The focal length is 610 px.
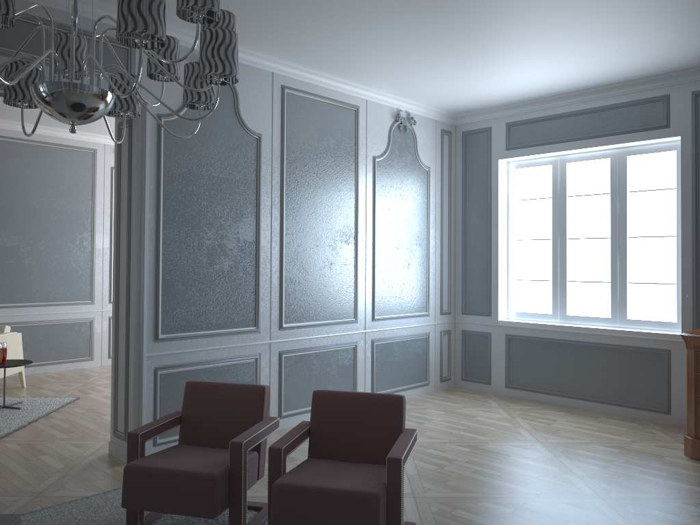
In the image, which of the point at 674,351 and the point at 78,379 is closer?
the point at 674,351

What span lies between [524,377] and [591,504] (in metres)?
2.49

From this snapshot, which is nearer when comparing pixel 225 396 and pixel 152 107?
pixel 225 396

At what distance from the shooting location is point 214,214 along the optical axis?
413cm

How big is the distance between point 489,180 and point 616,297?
1587 mm

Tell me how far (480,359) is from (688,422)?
218cm

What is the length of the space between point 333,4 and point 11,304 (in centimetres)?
508

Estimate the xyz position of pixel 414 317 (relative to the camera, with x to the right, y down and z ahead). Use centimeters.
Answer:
(61, 61, 568)

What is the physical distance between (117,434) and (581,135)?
14.3 feet

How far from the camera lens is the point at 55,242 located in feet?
22.5

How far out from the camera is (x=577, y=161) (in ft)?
17.9

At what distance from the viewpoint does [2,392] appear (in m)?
5.73

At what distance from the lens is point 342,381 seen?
5.00 meters

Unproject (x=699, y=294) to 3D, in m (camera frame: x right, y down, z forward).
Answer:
(2.66, 0.32, 4.61)

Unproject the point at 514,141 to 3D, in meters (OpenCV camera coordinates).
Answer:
(1.55, -1.05, 5.72)

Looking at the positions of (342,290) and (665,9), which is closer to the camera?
(665,9)

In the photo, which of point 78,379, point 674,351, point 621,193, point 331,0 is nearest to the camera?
point 331,0

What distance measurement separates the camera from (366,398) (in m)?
2.86

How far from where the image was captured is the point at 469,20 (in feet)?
12.2

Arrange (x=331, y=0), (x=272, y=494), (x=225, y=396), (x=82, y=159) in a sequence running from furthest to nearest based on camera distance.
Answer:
(x=82, y=159) → (x=331, y=0) → (x=225, y=396) → (x=272, y=494)

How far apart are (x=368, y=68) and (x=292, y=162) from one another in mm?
935

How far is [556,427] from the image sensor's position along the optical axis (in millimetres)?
4631

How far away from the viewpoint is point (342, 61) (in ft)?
14.8
